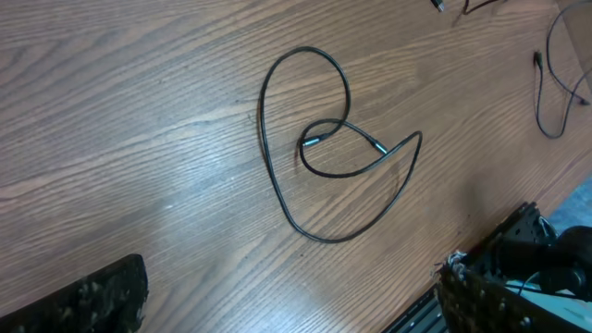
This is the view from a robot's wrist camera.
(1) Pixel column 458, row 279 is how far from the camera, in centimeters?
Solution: 9
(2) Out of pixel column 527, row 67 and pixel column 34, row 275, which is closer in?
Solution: pixel column 34, row 275
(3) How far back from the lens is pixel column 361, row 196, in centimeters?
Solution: 43
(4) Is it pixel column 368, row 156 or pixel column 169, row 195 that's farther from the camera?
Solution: pixel column 368, row 156
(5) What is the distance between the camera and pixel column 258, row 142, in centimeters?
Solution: 38
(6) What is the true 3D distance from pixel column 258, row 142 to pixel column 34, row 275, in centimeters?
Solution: 26
